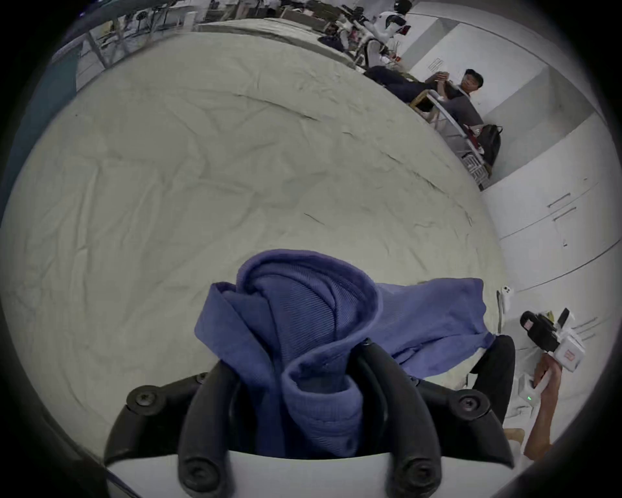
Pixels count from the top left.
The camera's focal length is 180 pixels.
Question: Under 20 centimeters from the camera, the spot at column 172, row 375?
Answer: yes

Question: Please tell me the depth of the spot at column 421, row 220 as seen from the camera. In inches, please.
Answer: roughly 12.1 inches

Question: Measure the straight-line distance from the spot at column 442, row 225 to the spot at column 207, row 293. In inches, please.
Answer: roughly 17.7 inches

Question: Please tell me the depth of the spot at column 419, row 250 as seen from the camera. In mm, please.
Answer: roughly 272 millimeters

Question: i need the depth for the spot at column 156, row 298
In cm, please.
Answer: roughly 11.3 centimeters

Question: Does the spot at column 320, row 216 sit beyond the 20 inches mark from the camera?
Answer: no

